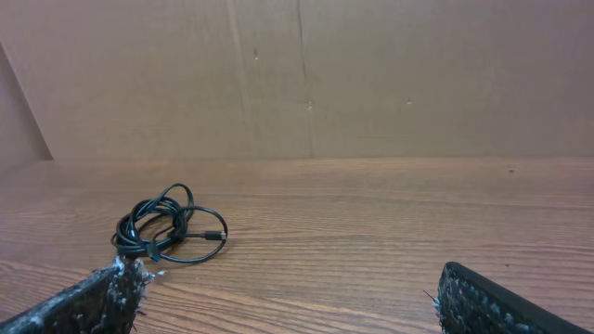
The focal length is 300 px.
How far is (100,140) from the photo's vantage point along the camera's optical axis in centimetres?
81.8

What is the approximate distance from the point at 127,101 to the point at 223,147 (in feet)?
0.890

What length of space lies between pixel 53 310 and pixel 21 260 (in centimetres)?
54.7

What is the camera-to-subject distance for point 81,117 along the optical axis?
31.67 inches

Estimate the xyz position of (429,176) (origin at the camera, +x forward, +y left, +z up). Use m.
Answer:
(0.518, -0.233, -0.019)

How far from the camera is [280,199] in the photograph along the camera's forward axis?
0.515 m

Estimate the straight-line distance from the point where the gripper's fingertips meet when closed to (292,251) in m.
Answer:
0.304

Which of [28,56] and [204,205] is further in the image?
[28,56]

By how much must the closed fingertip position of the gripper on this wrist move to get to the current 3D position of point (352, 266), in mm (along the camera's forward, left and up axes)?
(256, -68, -83)

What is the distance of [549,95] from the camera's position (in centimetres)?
48.8

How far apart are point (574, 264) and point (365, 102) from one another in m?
0.382

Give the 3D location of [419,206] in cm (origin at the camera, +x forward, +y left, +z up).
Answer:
(44.2, -18.5, -6.0)

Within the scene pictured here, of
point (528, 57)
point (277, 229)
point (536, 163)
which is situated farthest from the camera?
point (536, 163)

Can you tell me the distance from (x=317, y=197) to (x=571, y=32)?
0.458 m

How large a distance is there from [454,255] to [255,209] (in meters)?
0.293

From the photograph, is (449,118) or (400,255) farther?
(449,118)

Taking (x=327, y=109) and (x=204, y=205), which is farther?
(x=327, y=109)

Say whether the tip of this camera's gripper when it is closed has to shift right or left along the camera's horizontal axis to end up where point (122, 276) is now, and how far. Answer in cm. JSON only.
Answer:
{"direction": "left", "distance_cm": 4.8}

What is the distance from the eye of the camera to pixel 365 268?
1.138 feet

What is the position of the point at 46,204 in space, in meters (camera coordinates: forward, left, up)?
(0.624, 0.518, -0.082)

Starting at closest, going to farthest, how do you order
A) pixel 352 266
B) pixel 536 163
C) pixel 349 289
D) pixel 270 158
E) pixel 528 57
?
pixel 349 289, pixel 352 266, pixel 528 57, pixel 536 163, pixel 270 158

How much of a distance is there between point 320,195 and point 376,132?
0.185 meters

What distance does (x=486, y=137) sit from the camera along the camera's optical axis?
0.540m

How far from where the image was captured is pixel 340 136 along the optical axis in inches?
24.39

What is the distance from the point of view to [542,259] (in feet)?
1.058

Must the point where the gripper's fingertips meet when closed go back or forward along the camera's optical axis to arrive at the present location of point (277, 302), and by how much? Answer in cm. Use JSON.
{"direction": "forward", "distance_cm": 22.3}

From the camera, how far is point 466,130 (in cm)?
54.5
